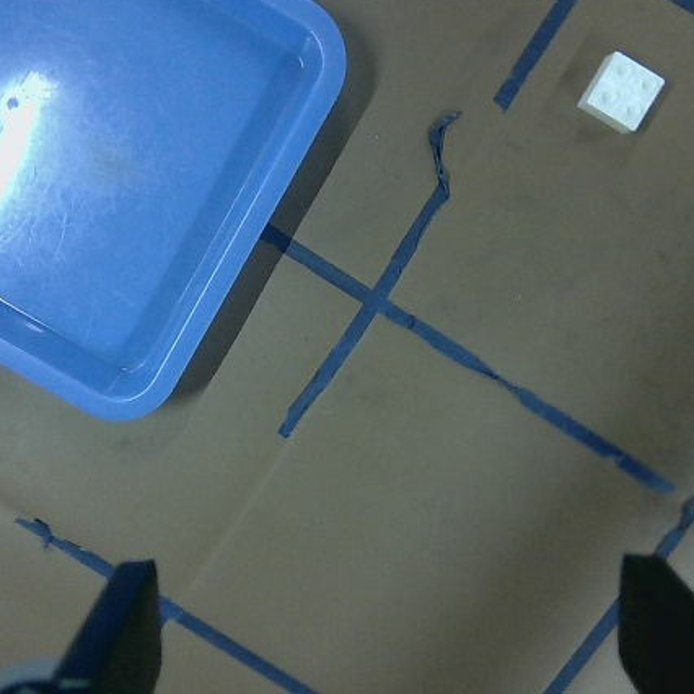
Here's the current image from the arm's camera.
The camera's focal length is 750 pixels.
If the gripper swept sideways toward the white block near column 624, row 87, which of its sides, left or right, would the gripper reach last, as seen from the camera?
Right.

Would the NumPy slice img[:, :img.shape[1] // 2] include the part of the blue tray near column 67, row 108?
Yes.

